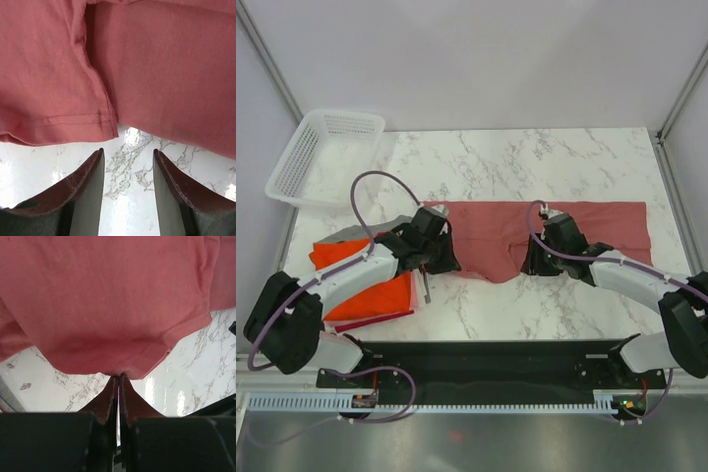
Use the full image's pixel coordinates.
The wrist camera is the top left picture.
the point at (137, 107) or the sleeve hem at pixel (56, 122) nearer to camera The point at (137, 107)
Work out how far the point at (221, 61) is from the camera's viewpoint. About 14 cm
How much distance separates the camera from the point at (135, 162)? About 19 cm
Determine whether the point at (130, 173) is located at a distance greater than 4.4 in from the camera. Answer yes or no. Yes
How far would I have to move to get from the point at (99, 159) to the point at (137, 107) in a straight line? About 5 cm
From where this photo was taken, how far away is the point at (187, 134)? About 16 cm
